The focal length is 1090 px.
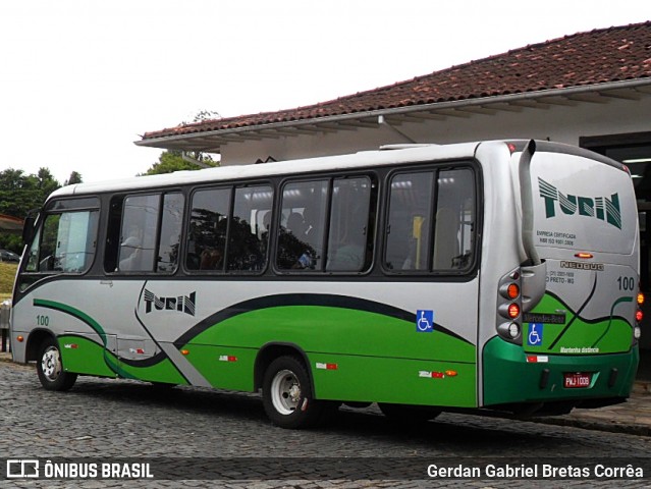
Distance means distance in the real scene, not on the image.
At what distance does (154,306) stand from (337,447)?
3.98 metres

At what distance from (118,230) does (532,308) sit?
6389mm

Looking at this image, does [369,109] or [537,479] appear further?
[369,109]

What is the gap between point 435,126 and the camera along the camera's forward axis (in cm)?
1777

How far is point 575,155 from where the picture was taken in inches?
403

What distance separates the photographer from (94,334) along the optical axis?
14.1 m

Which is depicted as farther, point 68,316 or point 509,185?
point 68,316

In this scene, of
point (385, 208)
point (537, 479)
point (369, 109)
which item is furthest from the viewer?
point (369, 109)

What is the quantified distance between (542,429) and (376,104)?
7181mm

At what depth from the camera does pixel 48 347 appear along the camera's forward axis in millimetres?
15123

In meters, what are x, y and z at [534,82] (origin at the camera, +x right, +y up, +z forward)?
(3.07, 2.39, 15.99)

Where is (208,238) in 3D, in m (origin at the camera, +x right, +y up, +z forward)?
(-1.36, 0.06, 12.58)

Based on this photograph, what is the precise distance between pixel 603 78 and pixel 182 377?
6744 millimetres

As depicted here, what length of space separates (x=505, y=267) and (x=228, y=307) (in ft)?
12.3

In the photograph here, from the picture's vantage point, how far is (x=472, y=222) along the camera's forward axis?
31.8 ft

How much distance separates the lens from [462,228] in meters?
9.79

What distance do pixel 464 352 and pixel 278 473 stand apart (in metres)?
2.08

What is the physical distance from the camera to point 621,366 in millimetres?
10454

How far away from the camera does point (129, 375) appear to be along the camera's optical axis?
533 inches

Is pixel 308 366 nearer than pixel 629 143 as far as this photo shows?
Yes

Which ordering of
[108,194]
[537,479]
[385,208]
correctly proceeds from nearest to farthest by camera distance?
[537,479]
[385,208]
[108,194]

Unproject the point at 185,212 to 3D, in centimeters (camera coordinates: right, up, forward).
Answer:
(-167, 38, 1298)

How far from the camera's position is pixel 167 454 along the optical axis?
9.46 metres
